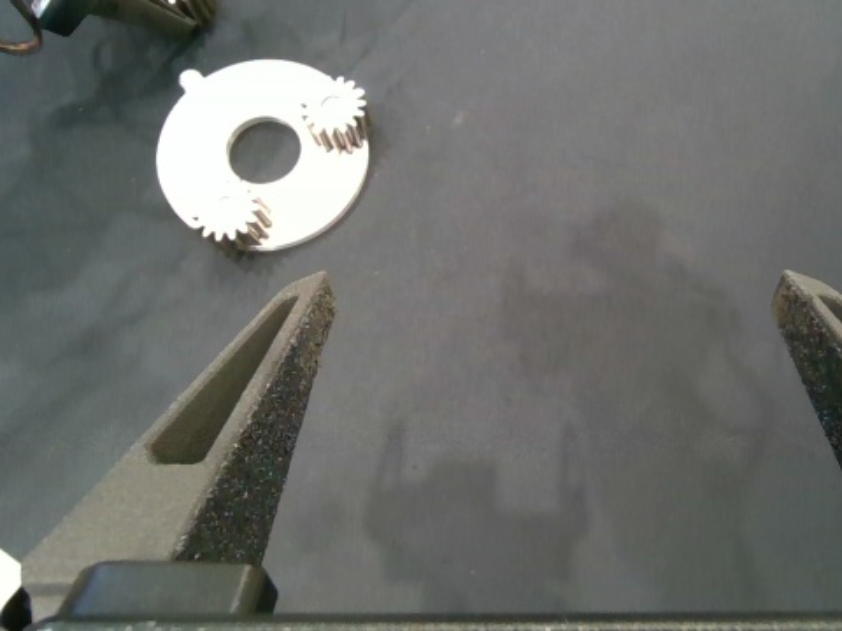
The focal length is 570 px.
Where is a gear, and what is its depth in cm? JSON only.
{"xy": [335, 114], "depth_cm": 37.2}
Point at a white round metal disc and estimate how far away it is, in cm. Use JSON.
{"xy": [253, 93], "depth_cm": 38.8}
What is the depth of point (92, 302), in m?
0.36
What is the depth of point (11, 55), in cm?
39.4
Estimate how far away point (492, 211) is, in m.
0.39
